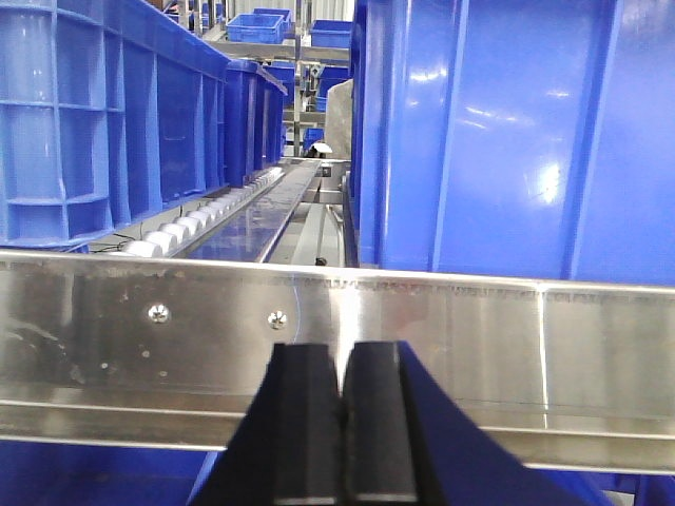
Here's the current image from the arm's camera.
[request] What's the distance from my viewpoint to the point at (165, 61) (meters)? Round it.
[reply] 0.43 m
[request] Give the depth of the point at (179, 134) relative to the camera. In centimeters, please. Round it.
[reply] 50 cm
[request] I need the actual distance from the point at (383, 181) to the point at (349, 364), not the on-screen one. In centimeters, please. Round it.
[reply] 18 cm
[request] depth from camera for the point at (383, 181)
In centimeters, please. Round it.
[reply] 27 cm
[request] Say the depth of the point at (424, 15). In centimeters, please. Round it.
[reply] 24 cm
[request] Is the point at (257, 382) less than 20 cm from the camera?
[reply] no
